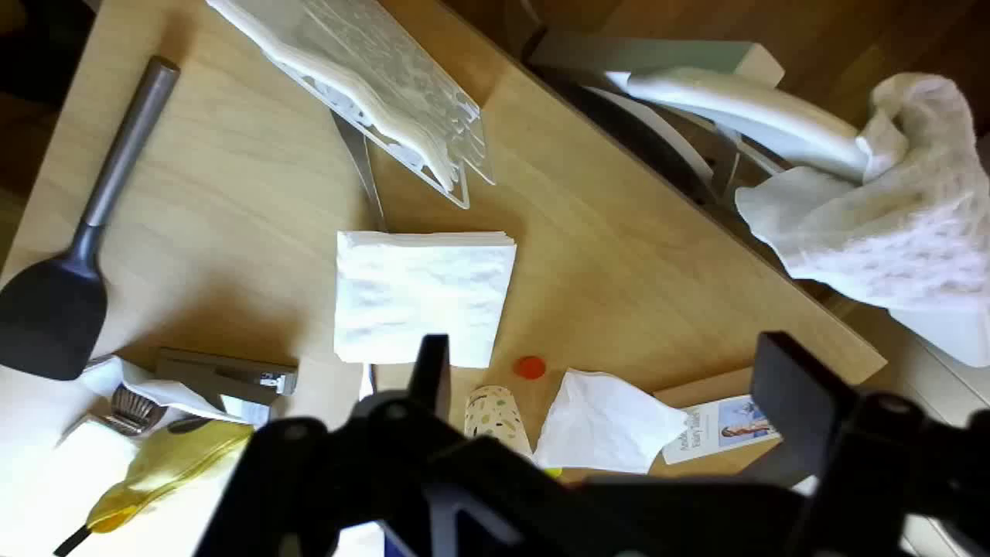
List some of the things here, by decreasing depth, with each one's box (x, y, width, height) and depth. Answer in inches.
- white cloth: [534, 369, 154, 104], 28.6 in
- red bottle cap: [515, 356, 31, 24], 26.4 in
- white cloth: [0, 416, 241, 141], 25.6 in
- yellow plastic pouch: [56, 418, 198, 137], 24.2 in
- crumpled white napkin: [80, 356, 187, 70], 23.7 in
- white cloth: [334, 231, 182, 137], 21.9 in
- black spatula: [0, 56, 179, 325], 21.0 in
- metal knife: [331, 111, 56, 287], 19.6 in
- white cloth: [736, 73, 254, 237], 15.8 in
- white chair: [522, 30, 468, 337], 13.3 in

